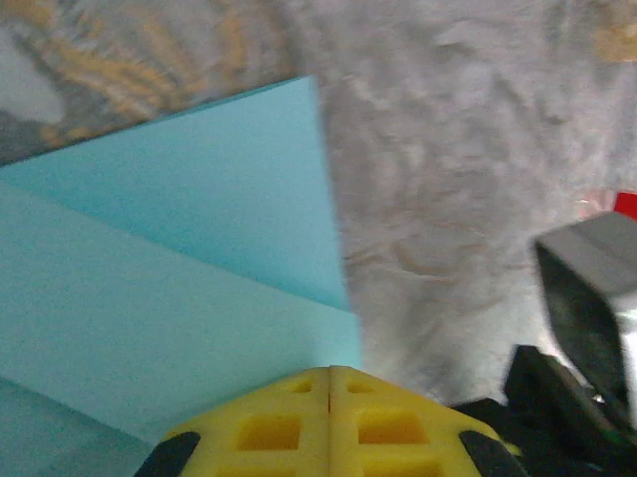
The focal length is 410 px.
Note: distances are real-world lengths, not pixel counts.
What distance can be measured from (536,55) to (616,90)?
12.8 cm

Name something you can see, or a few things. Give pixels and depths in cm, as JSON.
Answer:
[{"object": "paper", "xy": [158, 278], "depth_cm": 7.0}]

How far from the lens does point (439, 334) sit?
163 millimetres

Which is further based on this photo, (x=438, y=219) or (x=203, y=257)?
(x=438, y=219)

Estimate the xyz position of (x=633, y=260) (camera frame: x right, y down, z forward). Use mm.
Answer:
(71, 5, 91)

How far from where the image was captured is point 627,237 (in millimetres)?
99

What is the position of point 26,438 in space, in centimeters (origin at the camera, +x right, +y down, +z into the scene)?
(-4.6, 3.2, 6.5)

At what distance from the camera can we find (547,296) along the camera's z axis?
12.0 cm

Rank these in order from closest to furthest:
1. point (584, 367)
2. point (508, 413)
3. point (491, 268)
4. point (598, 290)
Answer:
point (598, 290)
point (584, 367)
point (508, 413)
point (491, 268)

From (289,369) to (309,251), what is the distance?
0.089 feet

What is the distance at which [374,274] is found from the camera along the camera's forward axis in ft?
0.406

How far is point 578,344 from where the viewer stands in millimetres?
112

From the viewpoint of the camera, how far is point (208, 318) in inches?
3.01

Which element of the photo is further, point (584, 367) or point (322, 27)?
point (584, 367)

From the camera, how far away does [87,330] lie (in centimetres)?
6.4

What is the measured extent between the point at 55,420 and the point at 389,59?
105 mm

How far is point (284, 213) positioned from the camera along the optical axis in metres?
0.090

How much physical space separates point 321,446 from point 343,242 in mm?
58
